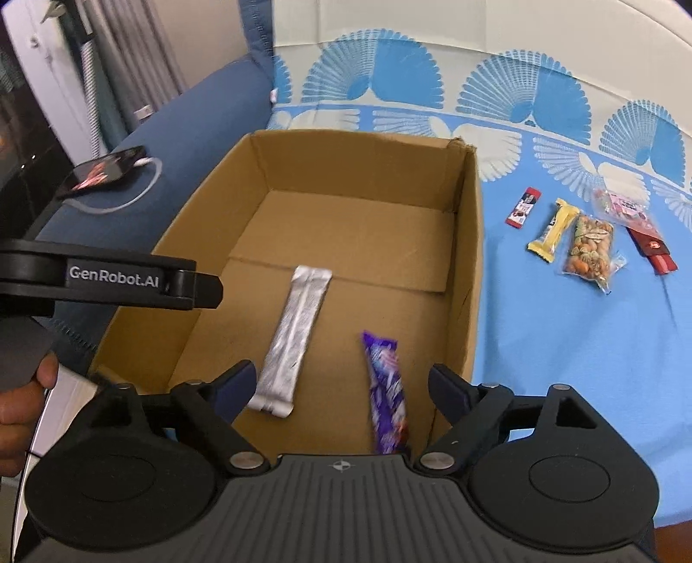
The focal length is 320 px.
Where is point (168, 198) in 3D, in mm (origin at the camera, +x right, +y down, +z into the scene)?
(-224, -117, 359)

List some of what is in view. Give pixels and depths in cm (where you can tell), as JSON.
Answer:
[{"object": "silver packet", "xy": [294, 334], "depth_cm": 30.6}, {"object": "cardboard box", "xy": [469, 243]}, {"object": "purple snack bar", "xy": [385, 390], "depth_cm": 25.2}, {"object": "loose snacks", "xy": [591, 247], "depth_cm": 33.5}, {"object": "blue cloth", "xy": [562, 347], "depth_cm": 28.6}]

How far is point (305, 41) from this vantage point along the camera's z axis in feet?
1.576

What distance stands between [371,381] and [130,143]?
47.9 cm

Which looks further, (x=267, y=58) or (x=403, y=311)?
(x=267, y=58)

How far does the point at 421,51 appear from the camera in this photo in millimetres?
443

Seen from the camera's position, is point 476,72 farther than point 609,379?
Yes

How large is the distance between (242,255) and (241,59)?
509 millimetres

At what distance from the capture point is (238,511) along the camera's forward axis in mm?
41

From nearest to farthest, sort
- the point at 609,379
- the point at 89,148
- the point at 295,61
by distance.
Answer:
the point at 609,379
the point at 295,61
the point at 89,148

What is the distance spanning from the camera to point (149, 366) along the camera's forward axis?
0.878 ft

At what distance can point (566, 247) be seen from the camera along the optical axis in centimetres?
36.1

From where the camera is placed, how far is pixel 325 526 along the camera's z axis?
4.0 cm

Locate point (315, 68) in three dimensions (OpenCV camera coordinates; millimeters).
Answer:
(-53, -420, 508)

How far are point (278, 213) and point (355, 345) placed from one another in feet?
0.705

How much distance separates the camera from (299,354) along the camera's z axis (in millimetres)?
294

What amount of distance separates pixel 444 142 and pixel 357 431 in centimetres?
30.3

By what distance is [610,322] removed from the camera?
28.9 cm
